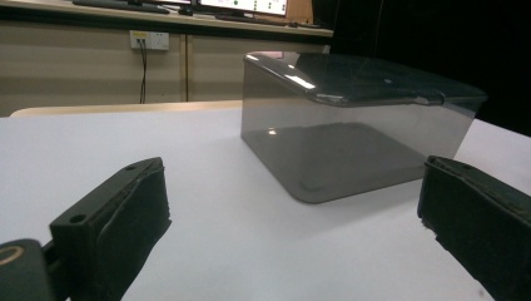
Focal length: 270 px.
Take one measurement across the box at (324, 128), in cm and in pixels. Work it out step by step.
Real size ≈ 25.2 cm
Opposite edges: (242, 124), (464, 136)
Size in pixels = √((464 - 242)² + (136 - 124)²) = 222 px
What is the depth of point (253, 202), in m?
0.242
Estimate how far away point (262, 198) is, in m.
0.248
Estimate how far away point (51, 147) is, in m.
0.284
